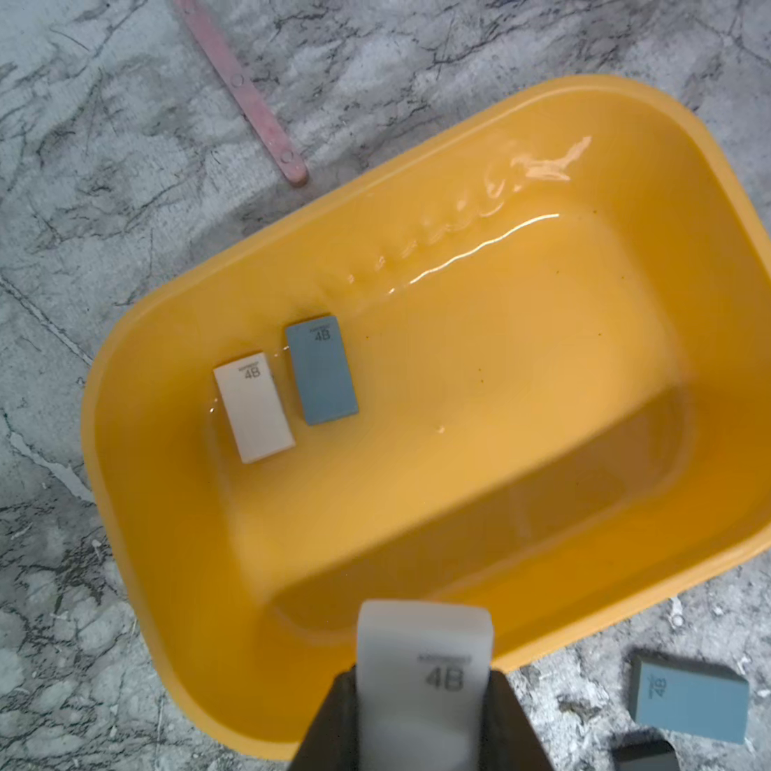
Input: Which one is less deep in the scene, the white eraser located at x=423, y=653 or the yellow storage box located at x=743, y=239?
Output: The white eraser
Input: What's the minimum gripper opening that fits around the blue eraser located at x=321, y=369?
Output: 2.5 cm
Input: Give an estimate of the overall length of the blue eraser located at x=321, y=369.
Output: 4.5 cm
